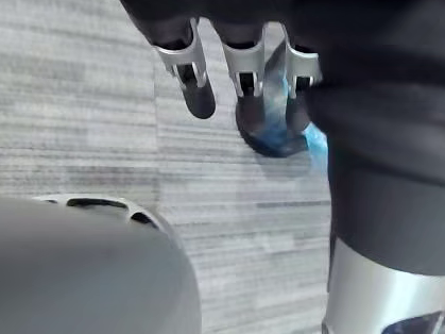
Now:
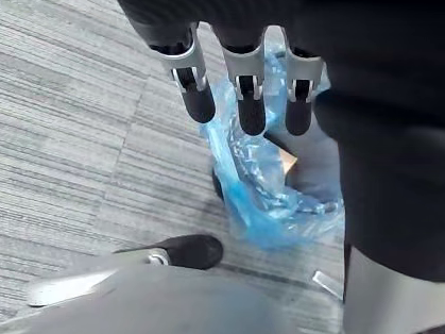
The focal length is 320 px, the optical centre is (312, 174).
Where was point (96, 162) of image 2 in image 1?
[139, 143]
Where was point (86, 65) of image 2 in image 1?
[92, 49]
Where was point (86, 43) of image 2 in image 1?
[82, 26]
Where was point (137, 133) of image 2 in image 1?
[164, 106]
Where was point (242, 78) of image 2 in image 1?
on the gripper
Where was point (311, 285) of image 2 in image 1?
hidden
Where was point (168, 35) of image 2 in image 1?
on the gripper
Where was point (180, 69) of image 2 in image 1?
on the gripper
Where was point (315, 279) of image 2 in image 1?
hidden
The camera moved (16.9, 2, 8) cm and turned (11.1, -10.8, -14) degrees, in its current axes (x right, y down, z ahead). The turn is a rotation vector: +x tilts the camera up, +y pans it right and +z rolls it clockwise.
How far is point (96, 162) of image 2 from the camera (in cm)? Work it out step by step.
Same point in image 1: (139, 143)
Lens distortion: small
With the camera's turn undone = (139, 143) rotated by (-11.1, 10.8, 14) degrees = (216, 174)
Shift in x = 216 - 96 = 120 px
Pixels from centre = 216 - 312 = -96 px
Depth = (focal length × move right - pixels from centre × move ahead) / shift = (320 × 16.9 - (-96) × 8) / 120 = (5408 - (-768)) / 120 = 6176 / 120 = 51.5 cm
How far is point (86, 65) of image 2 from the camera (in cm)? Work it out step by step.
Same point in image 1: (92, 49)
Lens distortion: small
With the camera's turn undone = (92, 49) rotated by (-11.1, 10.8, 14) degrees = (204, 89)
Shift in x = 204 - 86 = 118 px
Pixels from centre = 204 - 312 = -108 px
Depth = (focal length × move right - pixels from centre × move ahead) / shift = (320 × 16.9 - (-108) × 8) / 118 = (5408 - (-864)) / 118 = 6272 / 118 = 53.2 cm
